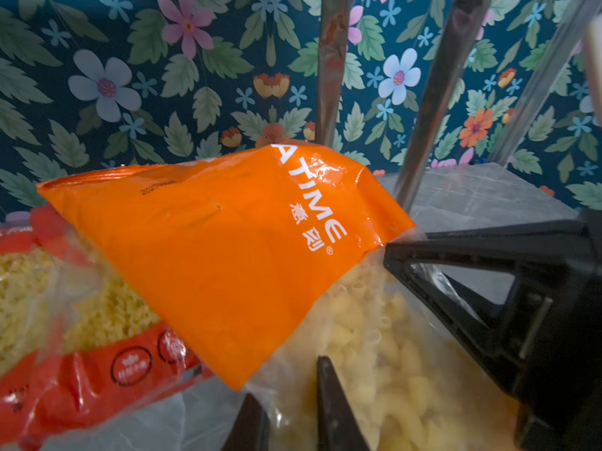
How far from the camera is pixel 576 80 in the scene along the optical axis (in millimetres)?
528

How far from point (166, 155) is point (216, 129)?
0.329 feet

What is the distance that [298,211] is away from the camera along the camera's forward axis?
0.15 meters

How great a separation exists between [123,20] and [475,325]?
49.5 centimetres

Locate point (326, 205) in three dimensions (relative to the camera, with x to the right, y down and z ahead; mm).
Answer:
(15, -12, 157)

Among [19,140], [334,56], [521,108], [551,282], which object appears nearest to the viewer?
[551,282]

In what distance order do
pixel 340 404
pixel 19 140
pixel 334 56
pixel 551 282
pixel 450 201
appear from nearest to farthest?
pixel 340 404
pixel 551 282
pixel 334 56
pixel 19 140
pixel 450 201

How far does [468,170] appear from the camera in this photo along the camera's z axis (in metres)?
0.61

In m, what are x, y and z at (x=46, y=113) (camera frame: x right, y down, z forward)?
(-0.377, -0.156, 0.369)

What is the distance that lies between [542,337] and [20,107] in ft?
1.95

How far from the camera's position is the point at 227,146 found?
1.554 ft

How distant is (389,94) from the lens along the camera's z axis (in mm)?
506

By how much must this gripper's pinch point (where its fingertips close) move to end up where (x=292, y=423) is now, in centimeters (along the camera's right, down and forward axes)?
(0.0, -0.4, -2.9)

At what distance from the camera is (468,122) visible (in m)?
0.60

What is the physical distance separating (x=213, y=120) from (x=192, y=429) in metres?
0.41

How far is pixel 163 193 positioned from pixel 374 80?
47.9cm

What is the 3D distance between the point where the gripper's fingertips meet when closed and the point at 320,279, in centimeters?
4.7

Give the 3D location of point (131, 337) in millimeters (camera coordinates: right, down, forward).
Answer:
(-114, 71, 167)

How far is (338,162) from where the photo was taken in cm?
17.3

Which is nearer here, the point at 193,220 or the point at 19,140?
the point at 193,220

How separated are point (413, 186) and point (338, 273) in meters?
0.15

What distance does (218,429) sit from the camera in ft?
0.74

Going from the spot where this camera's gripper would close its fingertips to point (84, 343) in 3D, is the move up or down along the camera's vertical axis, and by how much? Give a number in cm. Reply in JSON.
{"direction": "down", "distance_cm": 1.9}

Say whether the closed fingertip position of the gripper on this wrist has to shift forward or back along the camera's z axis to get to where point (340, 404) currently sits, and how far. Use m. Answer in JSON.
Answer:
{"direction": "back", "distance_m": 0.025}

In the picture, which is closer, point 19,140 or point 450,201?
point 19,140

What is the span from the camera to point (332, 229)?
0.15 metres

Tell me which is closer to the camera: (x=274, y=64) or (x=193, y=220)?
(x=193, y=220)
